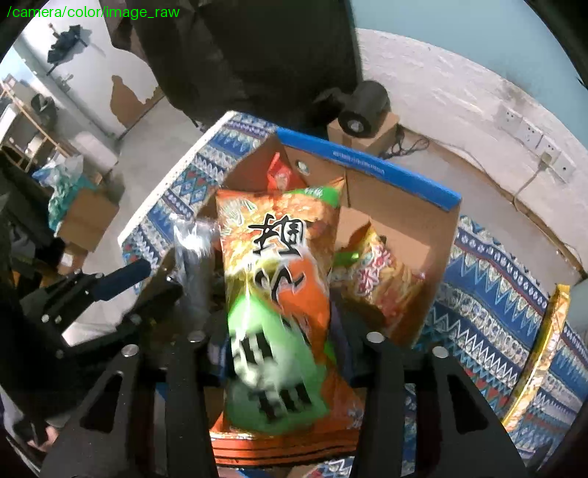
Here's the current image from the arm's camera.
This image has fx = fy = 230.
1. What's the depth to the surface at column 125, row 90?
1376 mm
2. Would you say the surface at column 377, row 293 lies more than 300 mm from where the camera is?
nope
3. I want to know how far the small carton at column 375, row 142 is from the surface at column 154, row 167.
1230 mm
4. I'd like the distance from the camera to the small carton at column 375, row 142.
654 mm
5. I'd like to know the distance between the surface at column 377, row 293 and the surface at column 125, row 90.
2440 mm
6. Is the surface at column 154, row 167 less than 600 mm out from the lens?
nope
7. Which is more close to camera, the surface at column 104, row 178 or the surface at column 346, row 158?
the surface at column 346, row 158
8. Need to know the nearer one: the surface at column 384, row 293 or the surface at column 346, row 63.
the surface at column 384, row 293
